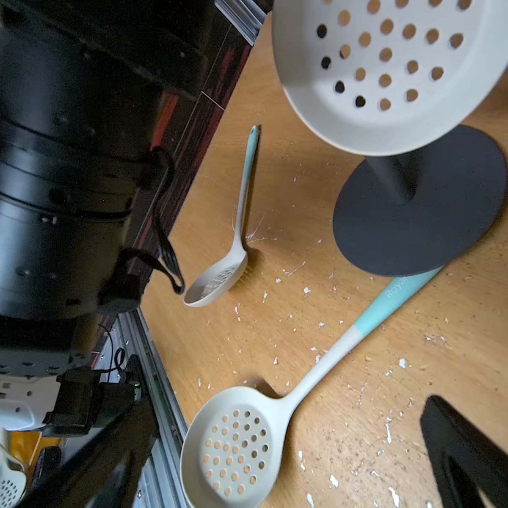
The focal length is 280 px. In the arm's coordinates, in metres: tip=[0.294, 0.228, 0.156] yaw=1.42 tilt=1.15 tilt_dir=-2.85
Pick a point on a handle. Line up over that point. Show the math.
Handle: at (405, 286)
Going straight down, the gripper lands at: (436, 419)
Gap right in the image ~ 0.002 m
Gap up in the image ~ 0.085 m
Image right, in the arm's axes = (cos(yaw), sin(yaw)) = (cos(1.42), sin(1.42)) = (0.150, 0.989)
Image up, in the arm's axes = (-sin(yaw), cos(yaw)) = (-0.989, 0.150)
Move = gap right * image right + gap up * image up = 0.002 * (0.150, 0.989) + 0.085 * (-0.989, 0.150) = (-0.084, 0.015) m
Target = tip + move = (0.294, 0.228) + (-0.084, 0.015) = (0.210, 0.243) m
Length of the move = sqrt((-0.084)**2 + 0.015**2) = 0.085 m
Lined up before the move (within 0.02 m)? 0.085 >= 0.02, so no
